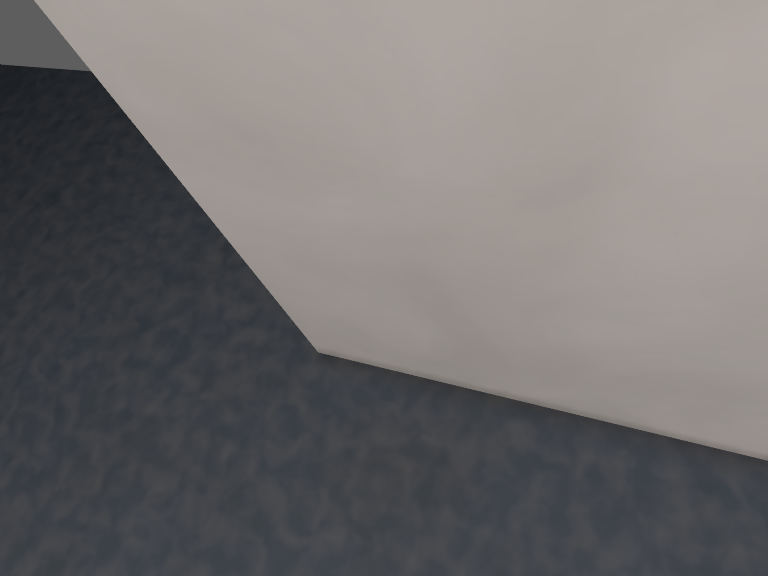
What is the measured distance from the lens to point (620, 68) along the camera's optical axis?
33.7 centimetres

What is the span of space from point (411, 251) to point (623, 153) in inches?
10.87

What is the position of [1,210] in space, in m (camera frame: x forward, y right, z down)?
(1.534, -1.091, -0.221)

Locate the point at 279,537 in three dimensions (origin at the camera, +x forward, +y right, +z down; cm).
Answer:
(97.0, -18.8, 45.0)

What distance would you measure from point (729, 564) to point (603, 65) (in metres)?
0.842

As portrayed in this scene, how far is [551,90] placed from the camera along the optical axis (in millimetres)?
367

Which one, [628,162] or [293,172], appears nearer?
[628,162]

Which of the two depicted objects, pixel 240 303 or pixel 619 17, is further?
pixel 240 303

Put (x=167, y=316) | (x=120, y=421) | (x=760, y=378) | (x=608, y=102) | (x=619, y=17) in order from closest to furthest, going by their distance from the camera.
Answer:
(x=619, y=17), (x=608, y=102), (x=760, y=378), (x=120, y=421), (x=167, y=316)

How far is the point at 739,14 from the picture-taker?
0.287 m

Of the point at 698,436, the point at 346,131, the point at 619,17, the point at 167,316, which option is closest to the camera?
the point at 619,17

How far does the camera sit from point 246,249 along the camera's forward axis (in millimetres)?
766

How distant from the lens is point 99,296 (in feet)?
4.315

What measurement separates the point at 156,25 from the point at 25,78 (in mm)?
1817

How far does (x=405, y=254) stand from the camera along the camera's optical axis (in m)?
0.636

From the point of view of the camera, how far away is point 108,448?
1.118 meters

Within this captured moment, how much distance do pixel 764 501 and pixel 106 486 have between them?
118.5 centimetres

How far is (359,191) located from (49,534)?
997 millimetres

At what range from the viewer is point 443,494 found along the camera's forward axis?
951mm

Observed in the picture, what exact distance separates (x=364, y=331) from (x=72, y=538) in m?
0.713

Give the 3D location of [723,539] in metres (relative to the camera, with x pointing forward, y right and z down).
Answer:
(0.842, 0.532, 0.394)

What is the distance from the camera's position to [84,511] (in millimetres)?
1063

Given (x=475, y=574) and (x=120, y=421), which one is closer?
(x=475, y=574)
